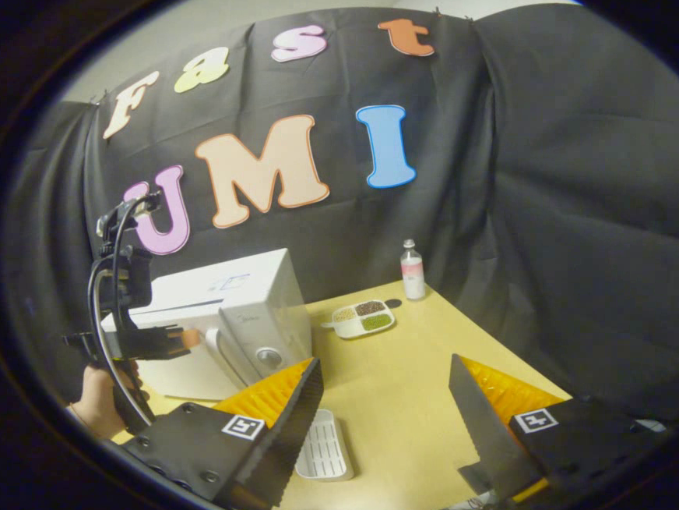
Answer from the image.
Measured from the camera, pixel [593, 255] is 37 cm away.
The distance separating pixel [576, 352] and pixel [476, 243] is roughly 57 cm.
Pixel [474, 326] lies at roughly 47 cm from the camera.
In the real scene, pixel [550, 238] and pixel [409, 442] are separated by 67 cm, point to point.
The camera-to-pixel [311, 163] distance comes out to 66 cm.
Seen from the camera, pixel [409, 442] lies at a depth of 25 cm.
